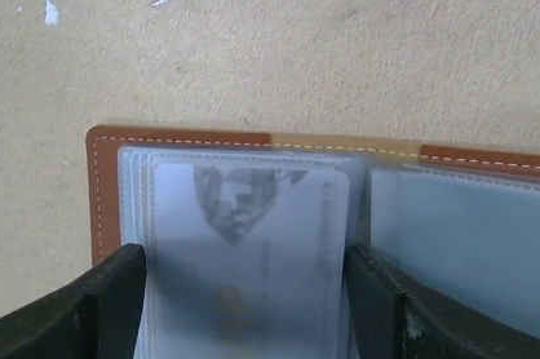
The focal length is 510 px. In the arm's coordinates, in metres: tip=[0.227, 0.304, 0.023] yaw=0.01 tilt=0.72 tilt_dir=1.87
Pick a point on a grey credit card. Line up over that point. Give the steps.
Grey credit card: pixel (248, 208)
Where the gripper would land: (246, 255)
Error right in the picture ~ 0.002 m
Error up in the picture ~ 0.016 m
Picture right, in the arm's axes = (cos(yaw), sin(yaw)) = (cos(0.01), sin(0.01)) = (1.000, 0.010)
Picture up, in the arm's axes = (-sin(yaw), cos(yaw)) = (-0.010, 1.000)
Move = error right * picture right + error up * picture up = 0.002 * (1.000, 0.010) + 0.016 * (-0.010, 1.000) = (0.002, 0.016) m
New position = tip + move = (0.227, 0.304) + (0.002, 0.016) = (0.229, 0.320) m
Length of the move = sqrt(0.002**2 + 0.016**2) = 0.016 m
Lined up before moving (within 0.02 m)? 0.016 < 0.02, so yes
